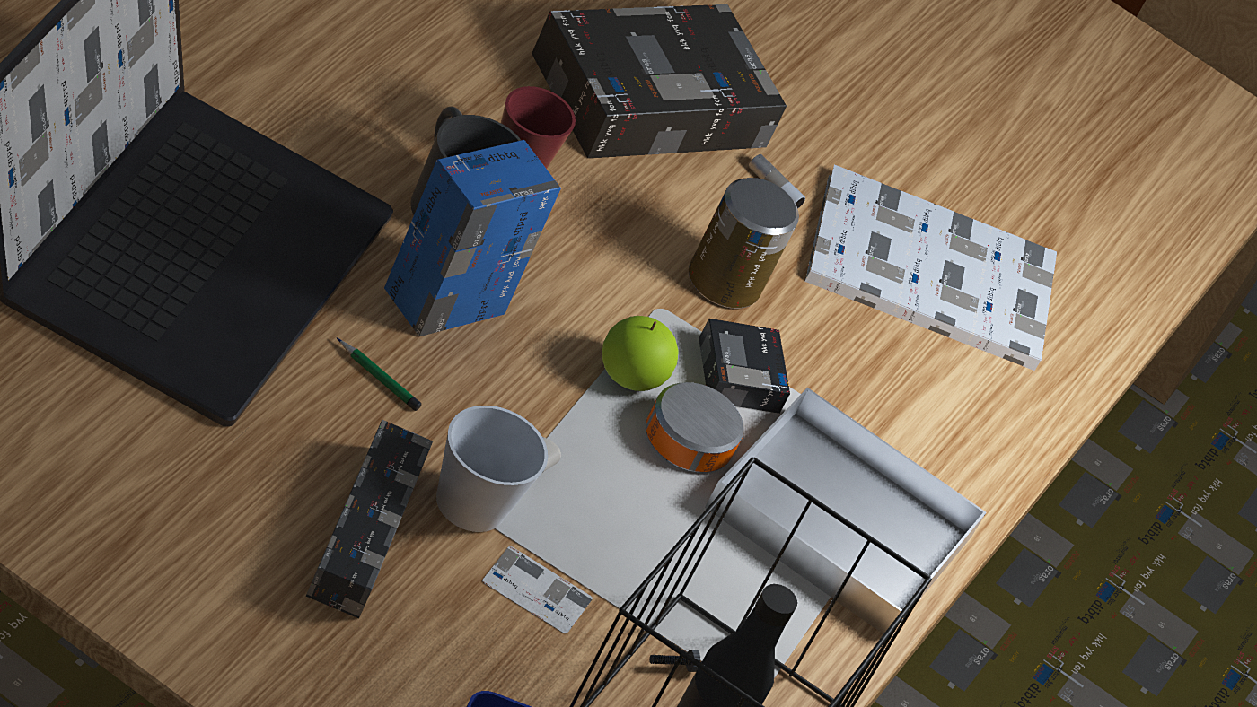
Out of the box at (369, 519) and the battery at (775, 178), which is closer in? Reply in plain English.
The box is the nearer one.

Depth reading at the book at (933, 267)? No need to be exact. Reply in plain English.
That's 12 feet.

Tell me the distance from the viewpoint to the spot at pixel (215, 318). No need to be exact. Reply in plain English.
11 feet.

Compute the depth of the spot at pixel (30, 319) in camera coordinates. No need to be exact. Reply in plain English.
Roughly 10 feet from the viewpoint.

